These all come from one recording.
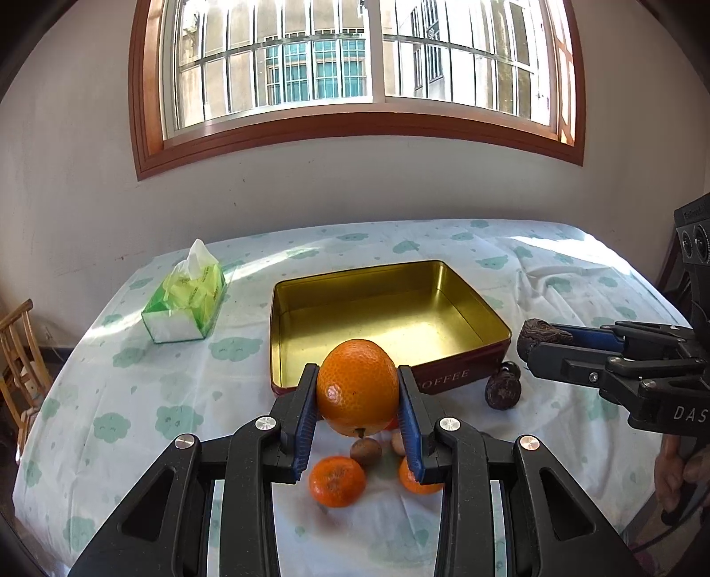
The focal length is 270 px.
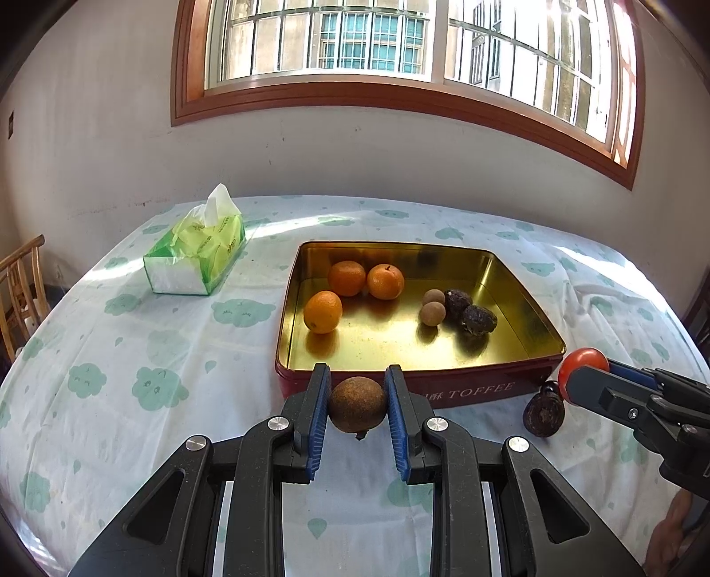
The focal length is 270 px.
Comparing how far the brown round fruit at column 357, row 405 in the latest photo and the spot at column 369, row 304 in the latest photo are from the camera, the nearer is the brown round fruit at column 357, row 405 in the latest photo.
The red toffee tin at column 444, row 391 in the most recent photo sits 7.0 inches from the camera.
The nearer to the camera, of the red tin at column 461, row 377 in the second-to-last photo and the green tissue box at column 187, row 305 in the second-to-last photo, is the red tin.
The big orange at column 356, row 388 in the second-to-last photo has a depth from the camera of 3.7 inches.
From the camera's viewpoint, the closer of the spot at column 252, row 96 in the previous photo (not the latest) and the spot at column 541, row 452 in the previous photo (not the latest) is the spot at column 541, row 452 in the previous photo (not the latest).
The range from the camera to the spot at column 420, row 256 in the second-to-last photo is 19.5 inches.
